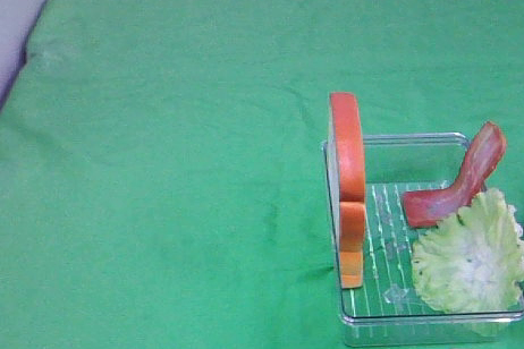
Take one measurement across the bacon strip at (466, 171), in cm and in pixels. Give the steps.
Physical size ≈ 10.7 cm
Edge pixels: (408, 222), (505, 138)
Size in the image = √((505 - 408)² + (222 - 138)²) = 128 px
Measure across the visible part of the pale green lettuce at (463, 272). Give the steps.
Physical size ≈ 9.5 cm
Edge pixels: (424, 301), (522, 230)
Size in the image = √((522 - 424)² + (301 - 230)²) = 121 px
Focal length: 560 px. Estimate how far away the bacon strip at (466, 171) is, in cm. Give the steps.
Depth = focal length × physical size / size in the image = 560 × 10.7 / 128 = 46.8 cm
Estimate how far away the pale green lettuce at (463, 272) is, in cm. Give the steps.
Depth = focal length × physical size / size in the image = 560 × 9.5 / 121 = 44.0 cm
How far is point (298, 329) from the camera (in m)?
0.436
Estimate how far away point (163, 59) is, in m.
0.653
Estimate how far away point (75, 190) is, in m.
0.520
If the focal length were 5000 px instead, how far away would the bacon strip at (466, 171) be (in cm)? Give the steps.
Depth = focal length × physical size / size in the image = 5000 × 10.7 / 128 = 418.0 cm
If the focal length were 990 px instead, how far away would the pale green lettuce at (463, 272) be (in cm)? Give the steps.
Depth = focal length × physical size / size in the image = 990 × 9.5 / 121 = 77.7 cm
